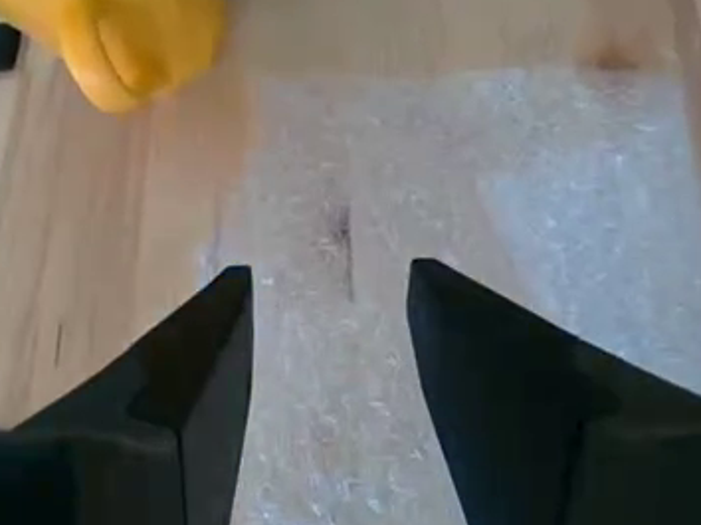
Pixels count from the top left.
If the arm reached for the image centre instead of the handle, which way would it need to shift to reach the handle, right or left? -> left
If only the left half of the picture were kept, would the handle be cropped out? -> no
